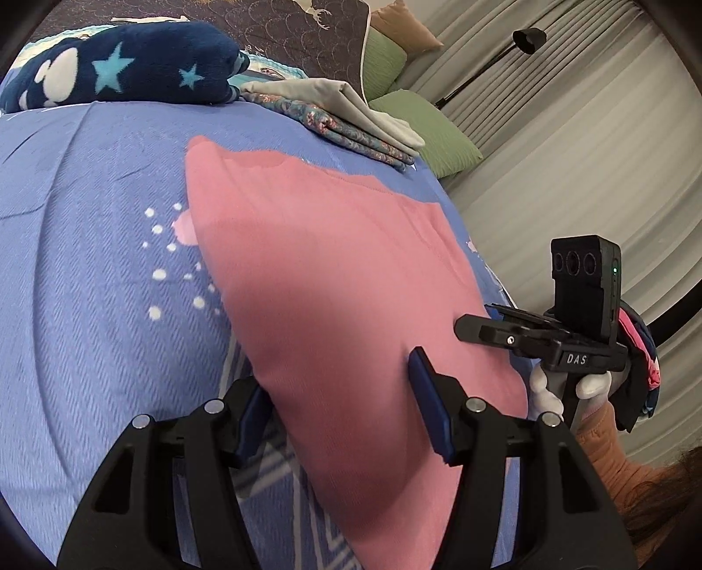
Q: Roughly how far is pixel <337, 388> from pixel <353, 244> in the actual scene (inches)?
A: 3.3
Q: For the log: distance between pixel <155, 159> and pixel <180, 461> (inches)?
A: 6.4
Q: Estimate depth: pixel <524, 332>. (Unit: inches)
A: 5.9
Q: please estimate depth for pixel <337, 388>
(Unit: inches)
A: 3.9
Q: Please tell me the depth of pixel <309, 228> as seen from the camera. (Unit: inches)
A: 5.5
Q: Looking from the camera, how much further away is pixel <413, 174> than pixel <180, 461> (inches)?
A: 17.1
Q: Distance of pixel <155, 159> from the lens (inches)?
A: 4.9
